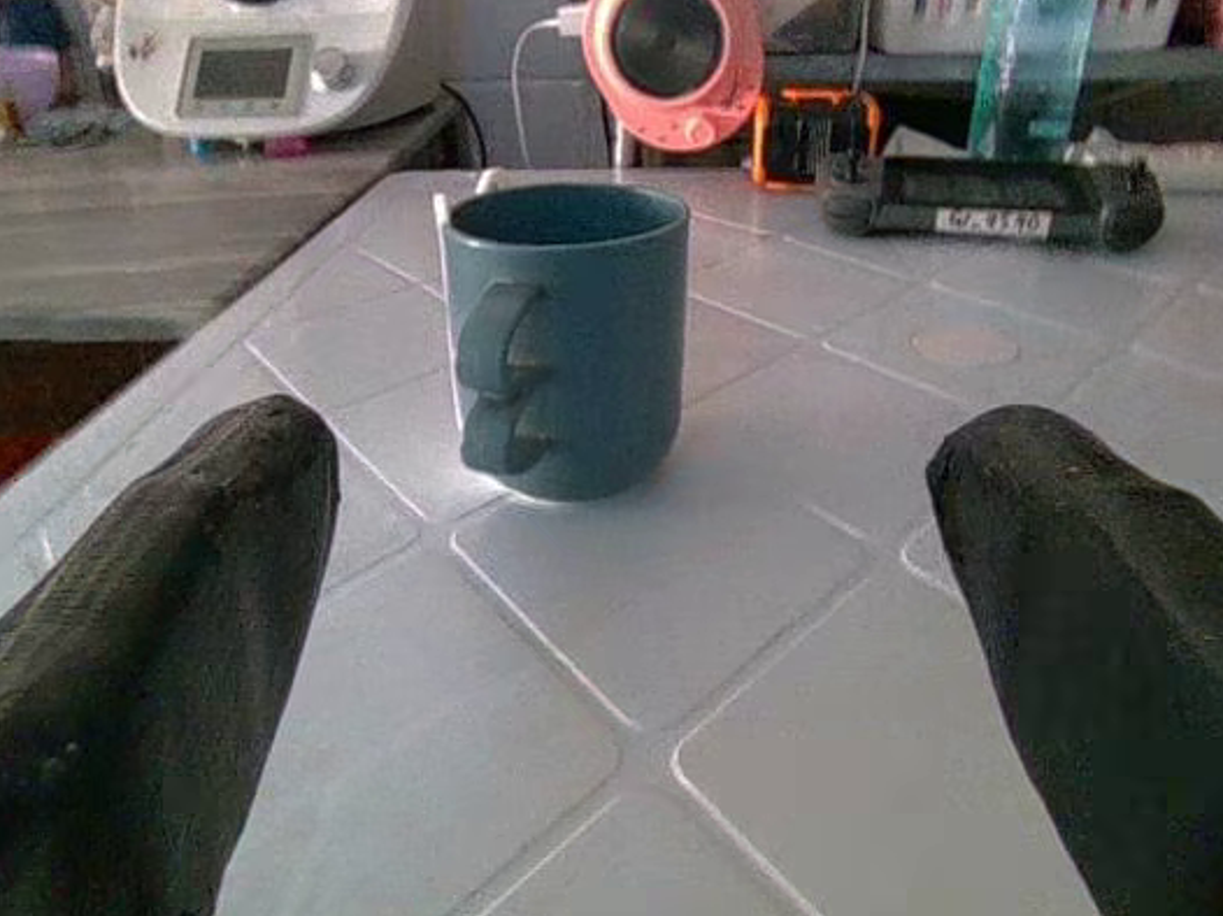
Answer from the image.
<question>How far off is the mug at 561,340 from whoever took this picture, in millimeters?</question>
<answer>About 264 millimeters.</answer>
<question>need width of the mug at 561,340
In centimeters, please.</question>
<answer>About 6.9 centimeters.</answer>
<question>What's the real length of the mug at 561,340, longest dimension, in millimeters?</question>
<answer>About 109 millimeters.</answer>
